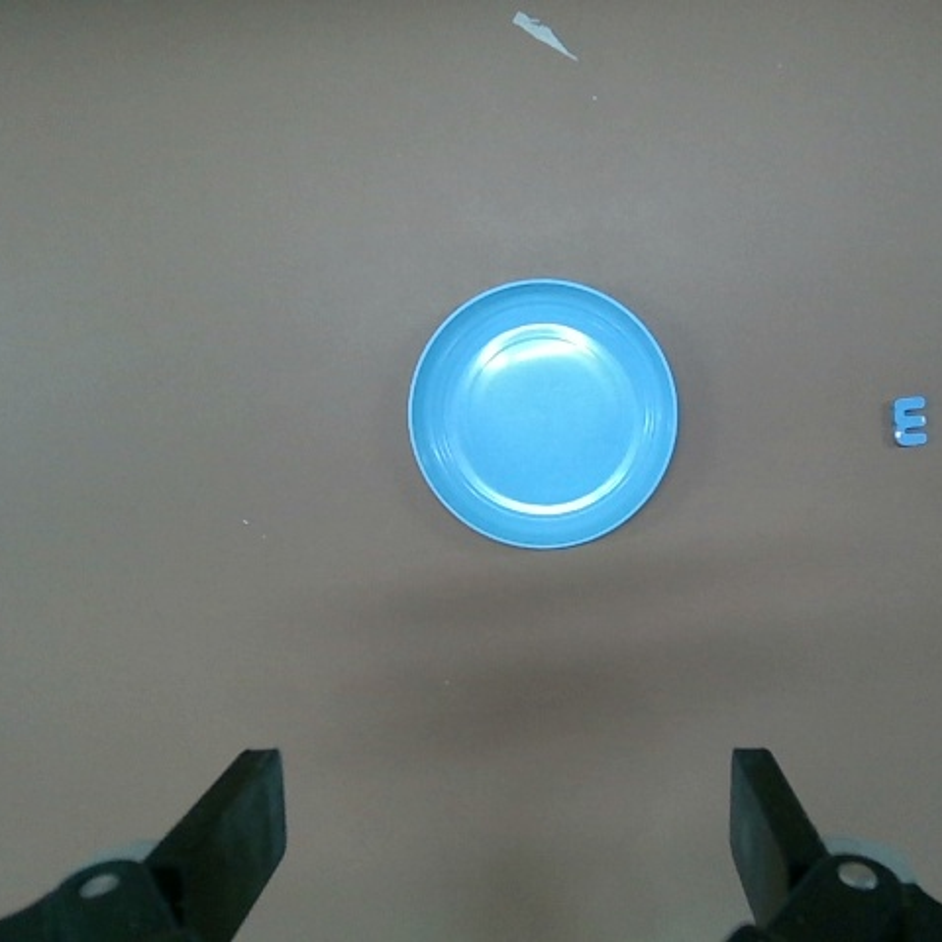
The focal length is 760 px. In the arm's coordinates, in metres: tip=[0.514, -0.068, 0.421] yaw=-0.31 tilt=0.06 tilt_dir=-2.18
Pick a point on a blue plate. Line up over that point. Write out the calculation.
Blue plate: pixel (544, 401)
Spot straight below the gripper: (554, 482)
Gap right in the image ≈ -0.006 m
Gap up in the image ≈ 0.061 m
Image right, in the arm's axes = (cos(yaw), sin(yaw)) = (cos(-0.31), sin(-0.31)) = (0.952, -0.305)
Image up, in the arm's axes = (-sin(yaw), cos(yaw)) = (0.305, 0.952)
Move = gap right * image right + gap up * image up = -0.006 * (0.952, -0.305) + 0.061 * (0.305, 0.952) = (0.013, 0.060) m
Goal = tip + move = (0.514, -0.068) + (0.013, 0.060) = (0.527, -0.008) m
Distance to move = sqrt(0.013^2 + 0.060^2) = 0.061 m
Already lined up (within 0.02 m)? 0.061 >= 0.02, so no
